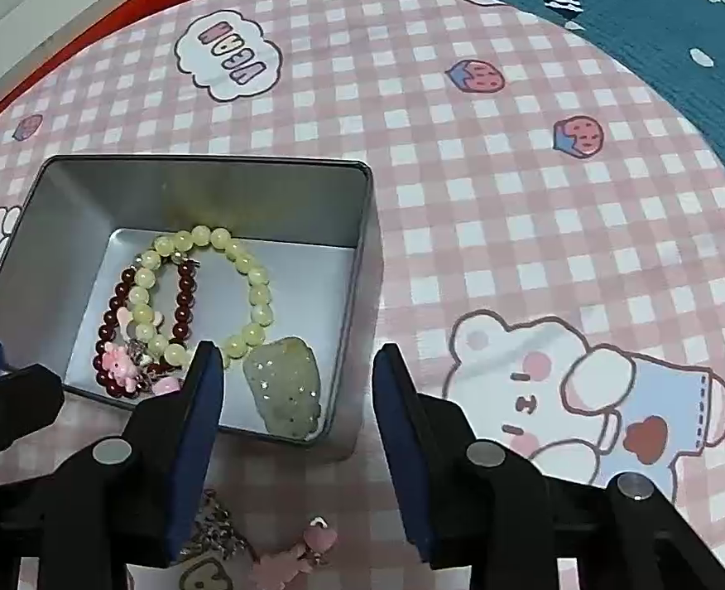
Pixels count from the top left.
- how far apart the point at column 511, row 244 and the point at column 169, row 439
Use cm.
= 18.0
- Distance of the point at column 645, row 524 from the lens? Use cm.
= 6.6
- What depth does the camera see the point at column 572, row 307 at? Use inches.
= 8.3
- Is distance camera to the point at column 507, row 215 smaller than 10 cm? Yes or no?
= No.
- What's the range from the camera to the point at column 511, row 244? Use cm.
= 22.5
